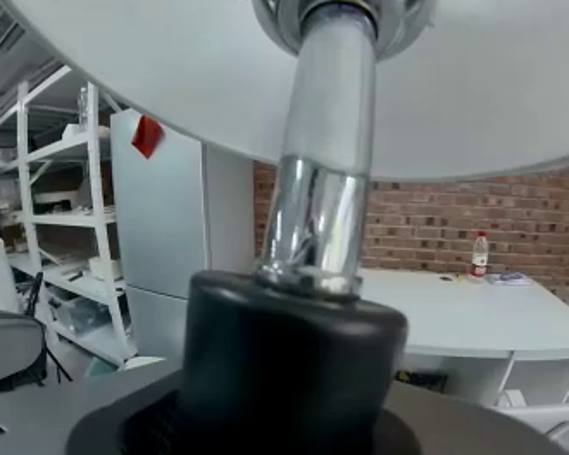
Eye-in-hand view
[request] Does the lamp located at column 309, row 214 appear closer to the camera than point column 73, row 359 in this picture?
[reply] yes
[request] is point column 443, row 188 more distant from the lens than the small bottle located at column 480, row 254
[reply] yes
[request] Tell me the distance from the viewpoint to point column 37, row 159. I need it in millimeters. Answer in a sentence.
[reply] From where the picture was taken, point column 37, row 159 is about 1230 millimeters away.
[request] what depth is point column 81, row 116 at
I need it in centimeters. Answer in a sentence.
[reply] From the viewpoint of this photo, point column 81, row 116 is 99.7 centimeters away.
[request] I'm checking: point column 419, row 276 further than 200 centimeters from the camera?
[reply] no
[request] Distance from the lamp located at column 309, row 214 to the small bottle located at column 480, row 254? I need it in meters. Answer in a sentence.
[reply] The distance separating the small bottle located at column 480, row 254 and the lamp located at column 309, row 214 is roughly 1.282 meters.
